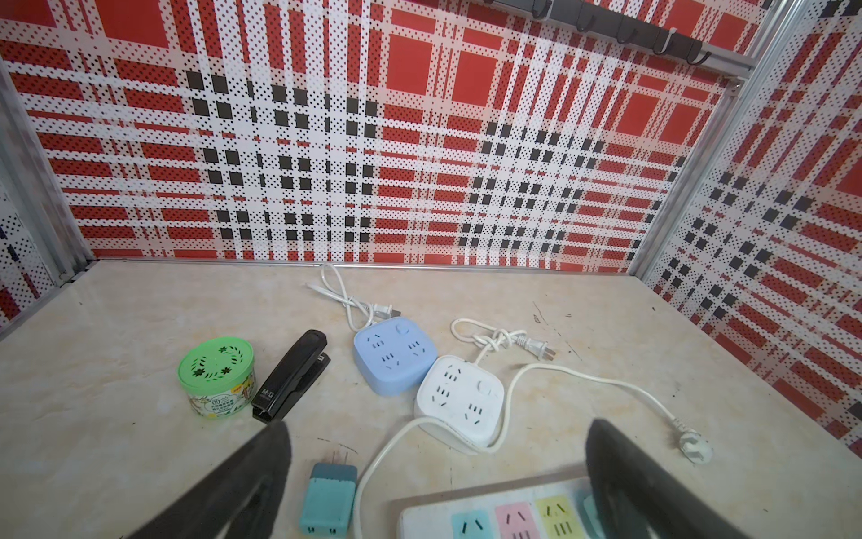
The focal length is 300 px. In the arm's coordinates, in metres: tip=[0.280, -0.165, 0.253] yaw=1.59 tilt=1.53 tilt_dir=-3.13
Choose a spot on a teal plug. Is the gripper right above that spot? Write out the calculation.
Teal plug: pixel (329, 499)
Spot straight below the gripper: below the picture
Offset right in the picture ≈ -0.056 m
Offset up in the picture ≈ 0.083 m
Picture right, in the arm's axes = (cos(yaw), sin(yaw)) = (cos(1.59), sin(1.59)) = (-0.019, 1.000)
Picture up, in the arm's axes = (-sin(yaw), cos(yaw)) = (-1.000, -0.019)
Move = offset right × picture right + offset up × picture up = -0.056 × (-0.019, 1.000) + 0.083 × (-1.000, -0.019) = (-0.082, -0.058) m
New position = tip + move = (0.280, -0.165) + (-0.082, -0.058) = (0.198, -0.223) m
Length of the move = √((-0.082)² + (-0.058)²) = 0.100 m
Lined up (within 0.02 m)? 0.100 ≥ 0.02, so no
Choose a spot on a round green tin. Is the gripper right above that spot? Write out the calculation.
Round green tin: pixel (217, 373)
Spot straight below the gripper: below the picture
Offset right in the picture ≈ -0.198 m
Offset up in the picture ≈ 0.171 m
Picture right, in the arm's axes = (cos(yaw), sin(yaw)) = (cos(1.59), sin(1.59)) = (-0.019, 1.000)
Picture up, in the arm's axes = (-sin(yaw), cos(yaw)) = (-1.000, -0.019)
Move = offset right × picture right + offset up × picture up = -0.198 × (-0.019, 1.000) + 0.171 × (-1.000, -0.019) = (-0.167, -0.201) m
New position = tip + move = (0.280, -0.165) + (-0.167, -0.201) = (0.113, -0.366) m
Length of the move = √((-0.167)² + (-0.201)²) = 0.261 m
Lined up (within 0.02 m)? 0.261 ≥ 0.02, so no
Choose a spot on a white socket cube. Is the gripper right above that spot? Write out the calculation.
White socket cube: pixel (459, 396)
Spot straight below the gripper: below the picture
Offset right in the picture ≈ 0.066 m
Offset up in the picture ≈ 0.192 m
Picture right, in the arm's axes = (cos(yaw), sin(yaw)) = (cos(1.59), sin(1.59)) = (-0.019, 1.000)
Picture up, in the arm's axes = (-sin(yaw), cos(yaw)) = (-1.000, -0.019)
Move = offset right × picture right + offset up × picture up = 0.066 × (-0.019, 1.000) + 0.192 × (-1.000, -0.019) = (-0.193, 0.062) m
New position = tip + move = (0.280, -0.165) + (-0.193, 0.062) = (0.087, -0.103) m
Length of the move = √((-0.193)² + 0.062²) = 0.203 m
Lined up (within 0.02 m)? 0.203 ≥ 0.02, so no
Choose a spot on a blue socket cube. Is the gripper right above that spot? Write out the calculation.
Blue socket cube: pixel (394, 357)
Spot straight below the gripper: below the picture
Offset right in the picture ≈ -0.018 m
Offset up in the picture ≈ 0.235 m
Picture right, in the arm's axes = (cos(yaw), sin(yaw)) = (cos(1.59), sin(1.59)) = (-0.019, 1.000)
Picture up, in the arm's axes = (-sin(yaw), cos(yaw)) = (-1.000, -0.019)
Move = offset right × picture right + offset up × picture up = -0.018 × (-0.019, 1.000) + 0.235 × (-1.000, -0.019) = (-0.235, -0.022) m
New position = tip + move = (0.280, -0.165) + (-0.235, -0.022) = (0.045, -0.187) m
Length of the move = √((-0.235)² + (-0.022)²) = 0.236 m
Lined up (within 0.02 m)? 0.236 ≥ 0.02, so no
